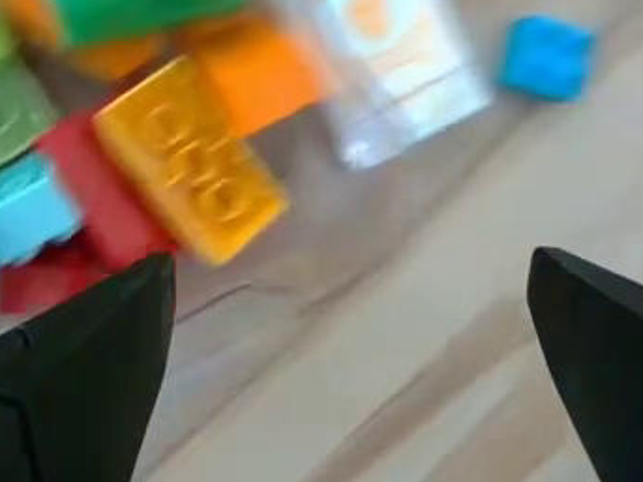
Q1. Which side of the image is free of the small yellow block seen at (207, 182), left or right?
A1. right

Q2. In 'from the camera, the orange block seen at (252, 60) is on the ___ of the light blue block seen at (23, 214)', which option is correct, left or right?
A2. right

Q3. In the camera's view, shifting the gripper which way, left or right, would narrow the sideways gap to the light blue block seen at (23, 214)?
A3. left

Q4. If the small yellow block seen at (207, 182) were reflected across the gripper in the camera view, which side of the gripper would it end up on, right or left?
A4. right

